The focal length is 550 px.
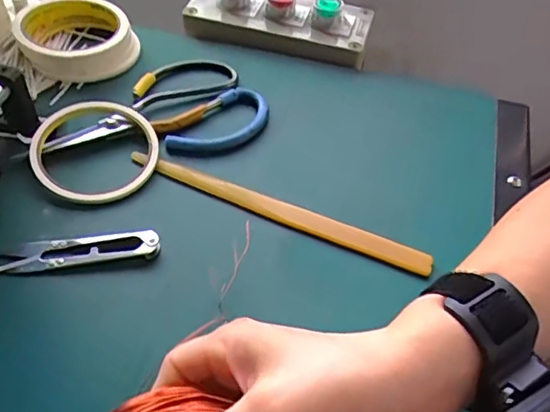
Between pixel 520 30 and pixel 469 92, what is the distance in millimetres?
579

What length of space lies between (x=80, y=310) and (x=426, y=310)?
217 millimetres

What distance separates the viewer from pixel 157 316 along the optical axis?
361mm

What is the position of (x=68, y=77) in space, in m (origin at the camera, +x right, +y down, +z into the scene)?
(-0.173, -0.108, 0.466)

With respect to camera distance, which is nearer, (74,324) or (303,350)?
(303,350)

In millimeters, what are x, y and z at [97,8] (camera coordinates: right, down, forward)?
(-160, -178, 501)

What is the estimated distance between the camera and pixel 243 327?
253mm

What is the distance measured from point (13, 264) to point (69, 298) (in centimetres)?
4.1

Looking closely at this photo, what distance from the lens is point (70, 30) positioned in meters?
0.513

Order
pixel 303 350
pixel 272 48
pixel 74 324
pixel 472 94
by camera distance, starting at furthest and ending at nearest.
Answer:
pixel 272 48 > pixel 472 94 > pixel 74 324 > pixel 303 350

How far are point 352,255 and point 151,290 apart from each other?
0.445 ft

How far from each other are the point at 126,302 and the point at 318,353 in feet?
0.548

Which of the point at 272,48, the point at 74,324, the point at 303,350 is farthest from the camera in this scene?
the point at 272,48

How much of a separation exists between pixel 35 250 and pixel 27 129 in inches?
4.24

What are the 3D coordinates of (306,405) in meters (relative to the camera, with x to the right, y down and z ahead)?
(0.012, 0.079, 0.215)

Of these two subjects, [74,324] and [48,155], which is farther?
[48,155]

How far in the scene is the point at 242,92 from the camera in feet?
1.518

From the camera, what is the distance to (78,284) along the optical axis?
1.149ft

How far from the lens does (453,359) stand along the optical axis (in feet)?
0.768

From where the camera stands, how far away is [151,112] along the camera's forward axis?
47.5cm

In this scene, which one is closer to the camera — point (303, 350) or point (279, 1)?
point (303, 350)

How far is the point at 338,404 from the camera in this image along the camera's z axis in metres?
0.217

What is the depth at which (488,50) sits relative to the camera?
102.4cm
